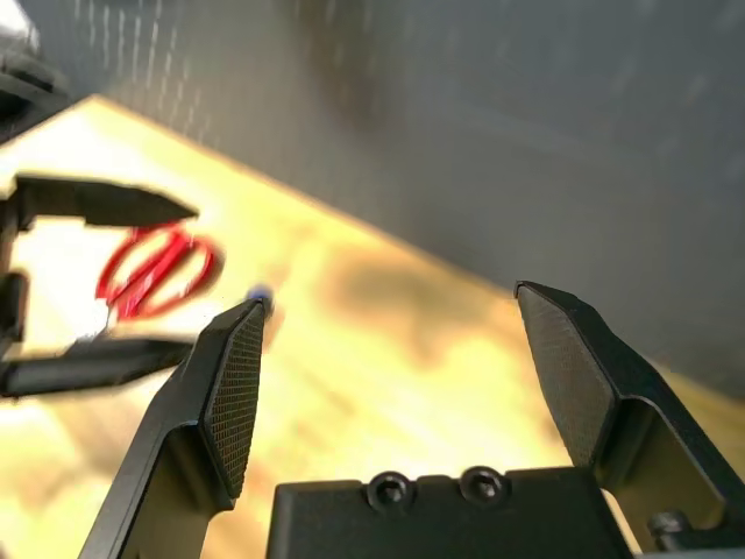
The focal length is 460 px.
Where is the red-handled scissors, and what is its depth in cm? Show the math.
Location: (125, 297)
Edges: (112, 311), (192, 235)
Size in the image = √((192 − 112)² + (311 − 235)²) = 110 px
Physical size ≈ 7.5 cm
Depth = focal length × physical size / size in the image = 460 × 7.5 / 110 = 31.4 cm
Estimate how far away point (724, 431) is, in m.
0.246
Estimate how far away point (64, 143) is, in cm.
43.7
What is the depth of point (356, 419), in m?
0.249
